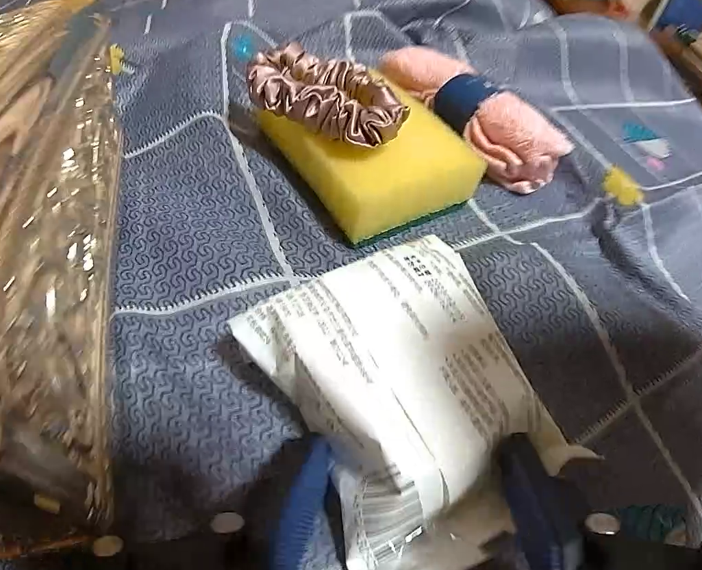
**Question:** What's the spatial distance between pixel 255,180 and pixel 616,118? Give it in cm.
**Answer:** Around 32.8 centimeters.

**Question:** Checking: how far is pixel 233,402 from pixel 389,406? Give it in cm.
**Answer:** Around 5.3 centimeters.

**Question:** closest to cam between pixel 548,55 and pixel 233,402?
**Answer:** Pixel 233,402.

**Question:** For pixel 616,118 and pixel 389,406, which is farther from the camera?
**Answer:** Pixel 616,118.

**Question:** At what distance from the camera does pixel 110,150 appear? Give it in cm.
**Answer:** Around 14.0 centimeters.

